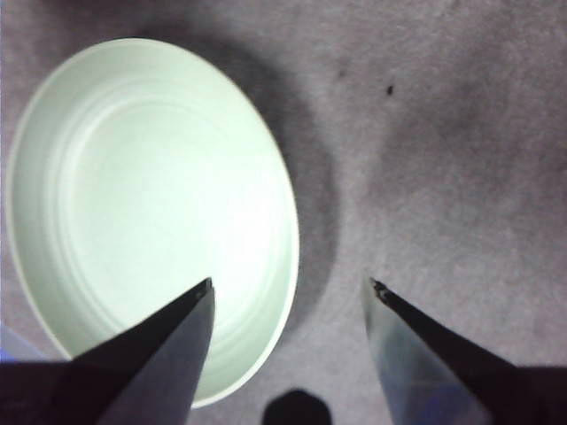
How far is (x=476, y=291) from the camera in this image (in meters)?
0.178

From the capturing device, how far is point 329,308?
0.205m

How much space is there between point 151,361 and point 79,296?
0.738 feet

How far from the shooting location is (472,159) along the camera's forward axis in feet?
0.568

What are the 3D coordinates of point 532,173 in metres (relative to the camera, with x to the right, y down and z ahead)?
(0.100, -0.015, 0.166)

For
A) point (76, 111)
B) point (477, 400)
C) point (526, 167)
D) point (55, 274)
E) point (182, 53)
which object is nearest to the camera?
point (477, 400)

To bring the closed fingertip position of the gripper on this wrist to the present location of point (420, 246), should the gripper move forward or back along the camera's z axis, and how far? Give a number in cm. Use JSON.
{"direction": "forward", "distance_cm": 4.8}

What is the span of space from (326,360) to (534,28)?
17.9 cm

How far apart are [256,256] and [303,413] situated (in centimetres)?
9.2

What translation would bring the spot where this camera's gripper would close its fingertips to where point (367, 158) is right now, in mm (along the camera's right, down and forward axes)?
(36, -51, 53)

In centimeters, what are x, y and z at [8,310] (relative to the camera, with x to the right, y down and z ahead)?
(-22.9, 8.1, 32.5)

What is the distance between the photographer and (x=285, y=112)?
7.85 inches

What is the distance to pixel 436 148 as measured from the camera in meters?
0.176

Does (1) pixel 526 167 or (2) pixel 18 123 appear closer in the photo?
(1) pixel 526 167

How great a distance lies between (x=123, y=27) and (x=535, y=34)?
0.216 meters

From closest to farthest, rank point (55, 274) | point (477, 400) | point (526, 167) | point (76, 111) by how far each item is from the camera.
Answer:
point (477, 400)
point (526, 167)
point (76, 111)
point (55, 274)

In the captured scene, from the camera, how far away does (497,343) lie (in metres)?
0.179

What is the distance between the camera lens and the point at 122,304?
26.6 centimetres

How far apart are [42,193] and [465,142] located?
258 mm

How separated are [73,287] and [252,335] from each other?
14.4cm

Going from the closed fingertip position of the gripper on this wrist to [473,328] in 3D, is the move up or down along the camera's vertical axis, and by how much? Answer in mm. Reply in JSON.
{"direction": "down", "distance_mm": 27}

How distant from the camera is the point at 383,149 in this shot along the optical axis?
183 millimetres

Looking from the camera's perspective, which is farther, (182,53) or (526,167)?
(182,53)

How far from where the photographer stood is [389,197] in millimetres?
185

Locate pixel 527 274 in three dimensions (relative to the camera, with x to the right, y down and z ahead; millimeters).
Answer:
(101, 27, 172)

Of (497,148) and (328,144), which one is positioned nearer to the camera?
(497,148)

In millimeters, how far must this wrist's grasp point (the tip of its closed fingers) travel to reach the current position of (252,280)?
86
